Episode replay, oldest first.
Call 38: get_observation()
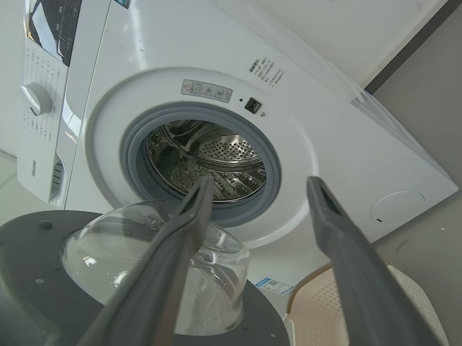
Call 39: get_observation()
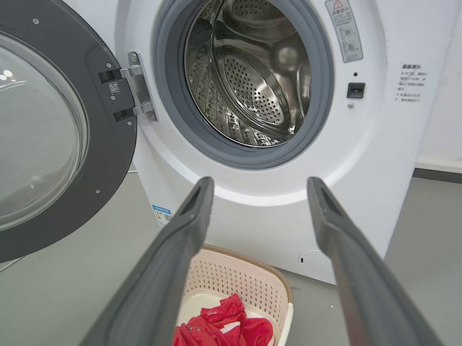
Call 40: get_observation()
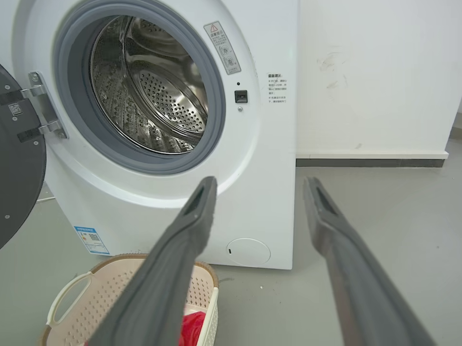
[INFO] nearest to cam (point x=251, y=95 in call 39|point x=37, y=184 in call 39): point x=37, y=184 in call 39
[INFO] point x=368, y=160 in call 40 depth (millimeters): 1011
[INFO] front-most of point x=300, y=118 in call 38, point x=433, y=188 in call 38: point x=300, y=118 in call 38
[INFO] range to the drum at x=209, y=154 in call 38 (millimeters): 948
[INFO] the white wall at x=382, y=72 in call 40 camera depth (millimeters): 826
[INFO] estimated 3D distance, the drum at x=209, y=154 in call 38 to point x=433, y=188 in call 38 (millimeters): 717
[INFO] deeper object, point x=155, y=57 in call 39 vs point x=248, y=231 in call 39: point x=248, y=231 in call 39
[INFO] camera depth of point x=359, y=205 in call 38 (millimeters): 498
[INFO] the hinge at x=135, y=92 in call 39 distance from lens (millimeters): 501
